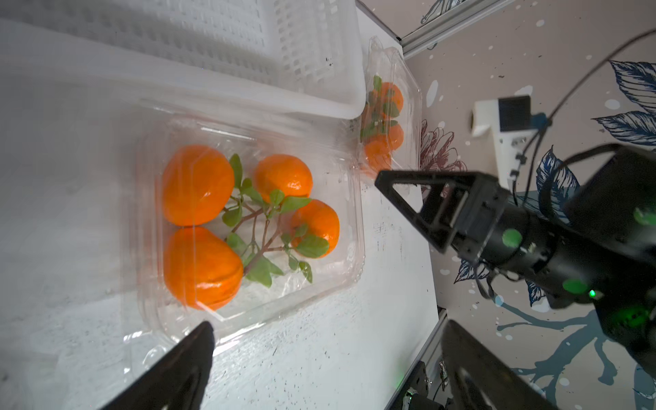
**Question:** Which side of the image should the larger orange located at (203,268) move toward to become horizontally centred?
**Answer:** right

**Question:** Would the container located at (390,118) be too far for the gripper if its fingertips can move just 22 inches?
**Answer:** no

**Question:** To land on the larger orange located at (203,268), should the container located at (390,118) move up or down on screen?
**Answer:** down

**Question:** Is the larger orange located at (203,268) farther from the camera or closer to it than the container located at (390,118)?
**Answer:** closer

